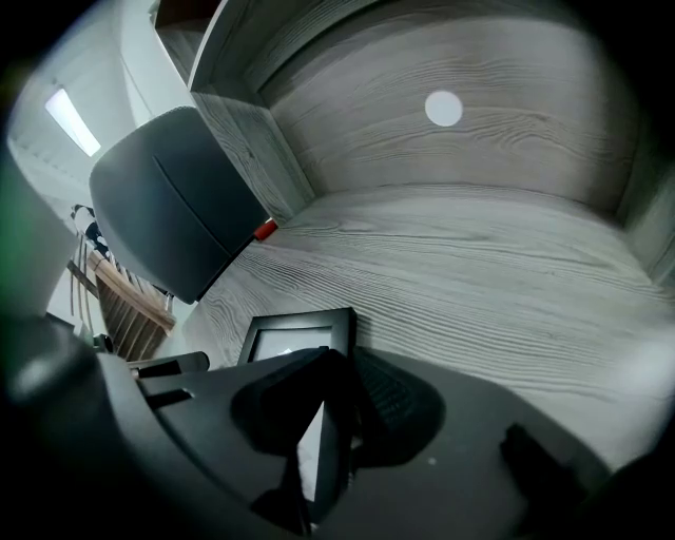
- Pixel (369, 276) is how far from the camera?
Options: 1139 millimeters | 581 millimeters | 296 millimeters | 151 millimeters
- 151 millimeters
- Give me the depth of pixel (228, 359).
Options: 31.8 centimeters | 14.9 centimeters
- 14.9 centimeters
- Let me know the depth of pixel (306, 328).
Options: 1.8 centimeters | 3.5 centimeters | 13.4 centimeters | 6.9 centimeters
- 13.4 centimeters
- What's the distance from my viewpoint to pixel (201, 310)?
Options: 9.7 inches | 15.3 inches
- 9.7 inches
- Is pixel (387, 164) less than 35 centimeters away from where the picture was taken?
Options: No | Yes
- Yes
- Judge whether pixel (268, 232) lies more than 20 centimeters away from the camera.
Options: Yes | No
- Yes
